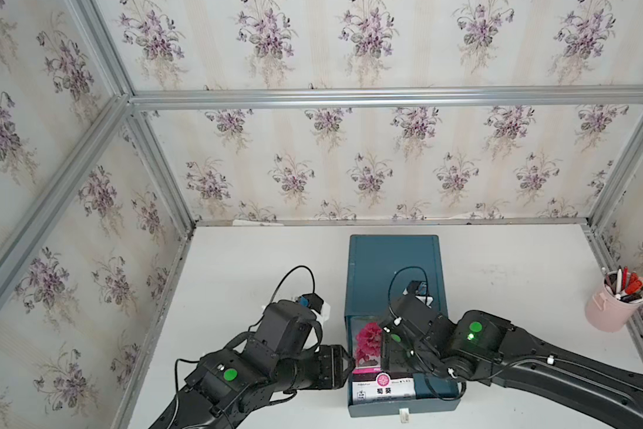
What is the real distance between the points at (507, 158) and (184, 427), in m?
0.97
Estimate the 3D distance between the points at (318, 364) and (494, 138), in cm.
75.0
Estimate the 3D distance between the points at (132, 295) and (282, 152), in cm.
49.6
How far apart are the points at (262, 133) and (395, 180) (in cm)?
36.2
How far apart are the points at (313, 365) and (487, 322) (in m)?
0.26
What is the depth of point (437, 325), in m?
0.57
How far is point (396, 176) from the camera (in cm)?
116.2
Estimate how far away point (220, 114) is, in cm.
100.9
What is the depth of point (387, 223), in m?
1.26
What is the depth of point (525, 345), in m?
0.50
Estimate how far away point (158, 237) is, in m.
1.12
